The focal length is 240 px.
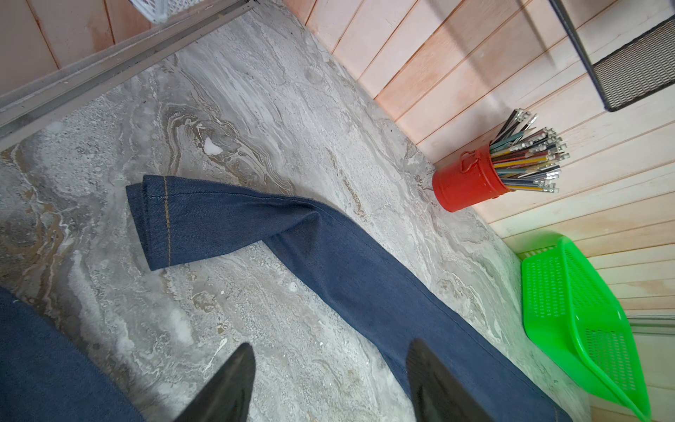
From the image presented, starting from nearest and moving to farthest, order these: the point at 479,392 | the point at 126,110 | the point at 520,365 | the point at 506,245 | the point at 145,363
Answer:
the point at 145,363 < the point at 126,110 < the point at 479,392 < the point at 520,365 < the point at 506,245

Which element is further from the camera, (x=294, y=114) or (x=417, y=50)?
(x=417, y=50)

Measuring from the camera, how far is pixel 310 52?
0.414 metres

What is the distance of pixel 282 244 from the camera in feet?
0.916

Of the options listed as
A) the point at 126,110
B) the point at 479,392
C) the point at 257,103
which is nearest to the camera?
the point at 126,110

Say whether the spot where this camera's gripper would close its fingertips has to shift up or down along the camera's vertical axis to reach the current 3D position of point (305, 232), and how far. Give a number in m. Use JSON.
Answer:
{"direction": "up", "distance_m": 0.033}

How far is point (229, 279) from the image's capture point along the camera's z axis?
248mm

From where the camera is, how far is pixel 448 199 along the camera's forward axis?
0.478 m

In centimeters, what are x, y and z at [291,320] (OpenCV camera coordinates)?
(-4.4, 10.9, 26.9)

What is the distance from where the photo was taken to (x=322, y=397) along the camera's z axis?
263 millimetres

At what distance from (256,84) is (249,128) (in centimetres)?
7.2

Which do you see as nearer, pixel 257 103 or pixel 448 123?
pixel 257 103

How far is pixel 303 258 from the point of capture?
28.5 centimetres

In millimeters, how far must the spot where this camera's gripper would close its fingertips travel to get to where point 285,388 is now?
196

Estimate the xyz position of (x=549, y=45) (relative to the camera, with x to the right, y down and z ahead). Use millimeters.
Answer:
(329, -241, 354)

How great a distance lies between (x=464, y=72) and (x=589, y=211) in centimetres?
39.8

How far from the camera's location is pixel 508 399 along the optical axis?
1.385 feet

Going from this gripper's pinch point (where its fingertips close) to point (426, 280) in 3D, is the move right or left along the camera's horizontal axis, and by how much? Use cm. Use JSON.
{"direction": "right", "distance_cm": 16.6}

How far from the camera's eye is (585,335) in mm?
666

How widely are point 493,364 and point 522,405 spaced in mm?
93

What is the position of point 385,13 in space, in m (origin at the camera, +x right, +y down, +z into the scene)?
(0.093, -0.323, 0.399)

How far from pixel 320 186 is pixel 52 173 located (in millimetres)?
264

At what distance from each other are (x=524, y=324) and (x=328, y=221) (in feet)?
1.729

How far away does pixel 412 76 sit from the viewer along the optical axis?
450 millimetres

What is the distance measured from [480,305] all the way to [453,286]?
0.084 meters

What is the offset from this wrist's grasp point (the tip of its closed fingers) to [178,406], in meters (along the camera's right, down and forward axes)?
(-0.128, 0.099, 0.106)

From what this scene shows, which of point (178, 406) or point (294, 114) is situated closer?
point (178, 406)
